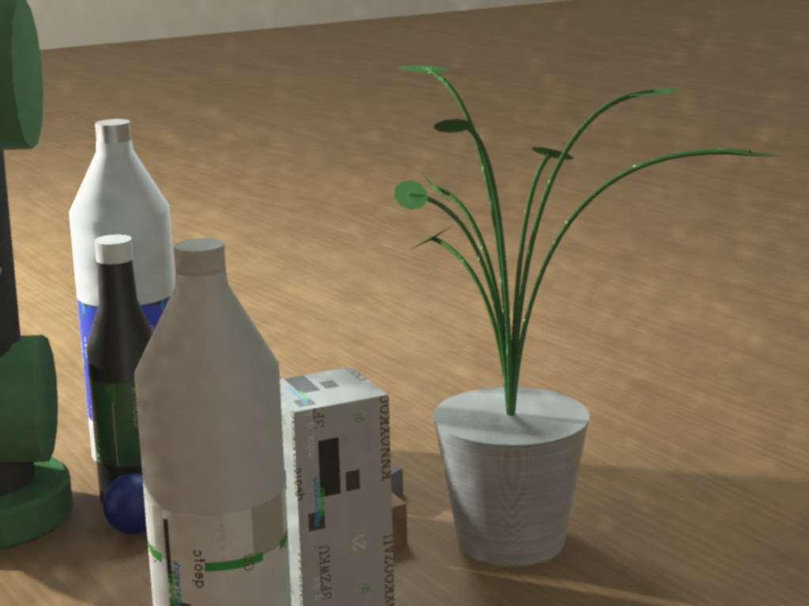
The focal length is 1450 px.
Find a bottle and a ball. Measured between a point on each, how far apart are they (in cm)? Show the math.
Bottle: at (115, 361), depth ≈ 119.7 cm
Ball: at (126, 504), depth ≈ 116.6 cm
Gap in the image plane ≈ 11.5 cm
Depth gap = 119.7 - 116.6 = 3.1 cm
Straight-line distance = √(gap in the image plane² + depth gap²) = √(11.5² + 3.1²) = 11.9 cm
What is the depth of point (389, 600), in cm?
100.6
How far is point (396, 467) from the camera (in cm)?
125.1
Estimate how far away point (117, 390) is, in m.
1.205
